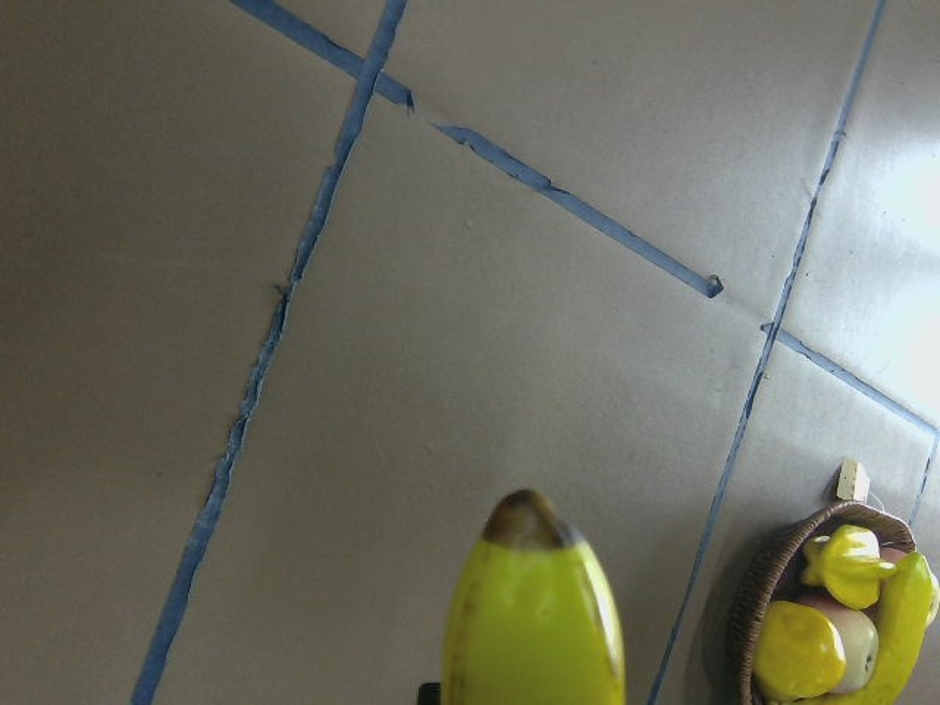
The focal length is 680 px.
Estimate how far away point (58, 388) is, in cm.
27.0
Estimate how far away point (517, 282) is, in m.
0.396
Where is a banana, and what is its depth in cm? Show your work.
Position in the image: (533, 638)
Edges: (454, 597), (611, 597)
Apparent size = 611 - 454 = 157 px
True size ≈ 3.3 cm
Distance from the camera = focal length × true size / apparent size = 680 × 3.3 / 157 = 14.3 cm
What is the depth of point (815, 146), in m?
0.550
